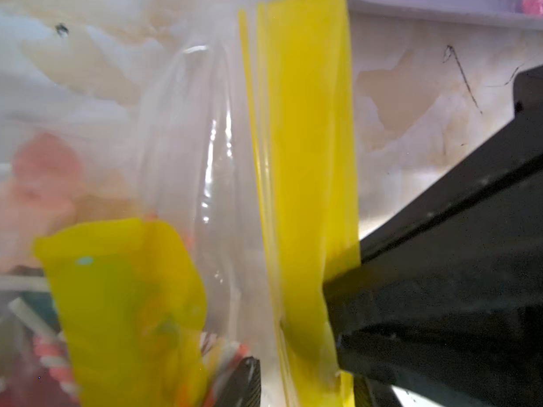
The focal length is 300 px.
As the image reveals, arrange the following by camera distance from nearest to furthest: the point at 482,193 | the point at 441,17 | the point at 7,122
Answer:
the point at 482,193
the point at 7,122
the point at 441,17

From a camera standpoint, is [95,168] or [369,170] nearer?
[95,168]

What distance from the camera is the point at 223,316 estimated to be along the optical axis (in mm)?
111

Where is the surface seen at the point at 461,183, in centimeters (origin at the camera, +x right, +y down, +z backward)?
(4.3, -0.4, -6.2)

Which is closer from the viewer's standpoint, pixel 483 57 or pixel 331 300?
pixel 331 300

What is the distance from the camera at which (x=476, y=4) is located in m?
0.12

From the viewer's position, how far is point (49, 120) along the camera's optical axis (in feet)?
0.31

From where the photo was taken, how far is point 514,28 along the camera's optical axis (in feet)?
0.44

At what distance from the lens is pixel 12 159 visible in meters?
0.09

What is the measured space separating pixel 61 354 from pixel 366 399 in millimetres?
80

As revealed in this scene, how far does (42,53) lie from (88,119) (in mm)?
19

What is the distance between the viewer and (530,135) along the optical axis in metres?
0.06

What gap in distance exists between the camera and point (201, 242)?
0.351 feet

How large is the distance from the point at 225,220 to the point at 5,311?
0.06m

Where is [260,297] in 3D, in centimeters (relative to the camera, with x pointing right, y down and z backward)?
(-0.4, 3.4, -11.4)

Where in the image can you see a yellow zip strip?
(303,139)

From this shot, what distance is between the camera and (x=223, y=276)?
4.32 inches

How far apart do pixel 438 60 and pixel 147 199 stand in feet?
0.43
